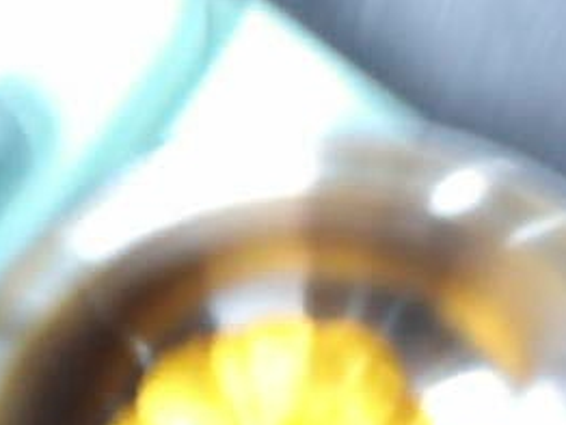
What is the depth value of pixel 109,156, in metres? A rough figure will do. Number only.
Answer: 0.24
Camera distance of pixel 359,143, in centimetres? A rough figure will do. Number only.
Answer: 17
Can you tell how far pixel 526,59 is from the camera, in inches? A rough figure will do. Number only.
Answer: 12
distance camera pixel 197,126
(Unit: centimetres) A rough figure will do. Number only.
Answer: 27
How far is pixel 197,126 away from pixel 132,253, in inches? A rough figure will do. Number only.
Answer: 4
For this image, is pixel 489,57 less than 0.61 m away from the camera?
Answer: Yes.
